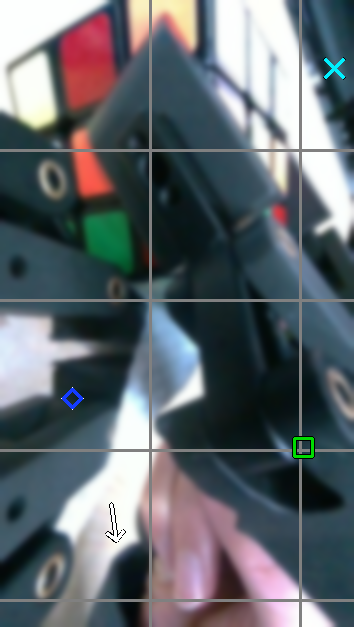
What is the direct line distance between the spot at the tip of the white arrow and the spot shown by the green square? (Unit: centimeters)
Taking depth into account, the spot at the tip of the white arrow and the spot shown by the green square are 24.1 cm apart.
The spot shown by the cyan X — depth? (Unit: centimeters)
The depth of the spot shown by the cyan X is 90.7 cm.
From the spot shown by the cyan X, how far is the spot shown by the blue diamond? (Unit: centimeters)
The Euclidean distance from the spot shown by the cyan X to the spot shown by the blue diamond measures 119.2 cm.
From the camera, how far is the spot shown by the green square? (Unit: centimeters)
The spot shown by the green square has a depth from the camera of 2.8 cm.
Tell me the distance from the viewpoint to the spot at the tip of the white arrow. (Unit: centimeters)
Looking through the camera, the spot at the tip of the white arrow is about 21.6 cm away.
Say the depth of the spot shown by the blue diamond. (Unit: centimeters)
The distance from the camera to the spot shown by the blue diamond is 8.8 cm.
